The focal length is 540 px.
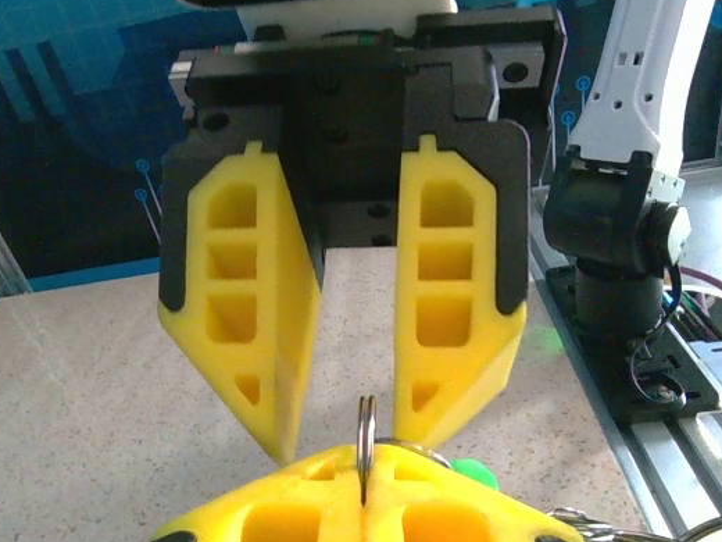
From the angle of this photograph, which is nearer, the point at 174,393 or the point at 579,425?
the point at 579,425

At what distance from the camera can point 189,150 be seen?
120 mm

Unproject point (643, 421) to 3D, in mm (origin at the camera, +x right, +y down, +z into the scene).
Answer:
(190, 101, 361)

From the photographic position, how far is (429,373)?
0.10m

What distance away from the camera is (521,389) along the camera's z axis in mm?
410

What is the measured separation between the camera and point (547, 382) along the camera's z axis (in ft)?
1.35

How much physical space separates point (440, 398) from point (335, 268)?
538 millimetres

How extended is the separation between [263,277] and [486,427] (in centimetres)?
31.5

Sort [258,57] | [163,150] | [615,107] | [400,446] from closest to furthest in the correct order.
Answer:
[400,446]
[258,57]
[615,107]
[163,150]

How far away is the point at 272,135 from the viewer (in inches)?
4.78

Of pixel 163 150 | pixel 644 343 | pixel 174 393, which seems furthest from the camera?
pixel 163 150

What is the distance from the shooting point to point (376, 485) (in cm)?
7.5

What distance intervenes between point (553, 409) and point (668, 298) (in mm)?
155

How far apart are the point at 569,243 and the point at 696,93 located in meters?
0.42

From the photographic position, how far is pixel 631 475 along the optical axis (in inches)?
12.94

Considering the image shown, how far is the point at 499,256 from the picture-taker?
0.348 feet

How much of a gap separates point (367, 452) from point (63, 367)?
1.907 ft

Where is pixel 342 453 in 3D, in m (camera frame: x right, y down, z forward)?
(-0.003, 0.029, 0.086)

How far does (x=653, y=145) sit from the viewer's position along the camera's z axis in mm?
340

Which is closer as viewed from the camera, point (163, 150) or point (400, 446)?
point (400, 446)

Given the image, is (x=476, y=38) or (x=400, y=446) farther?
(x=476, y=38)

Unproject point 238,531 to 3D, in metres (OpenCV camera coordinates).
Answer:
(-0.015, 0.032, 0.066)

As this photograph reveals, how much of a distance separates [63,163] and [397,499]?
792 millimetres
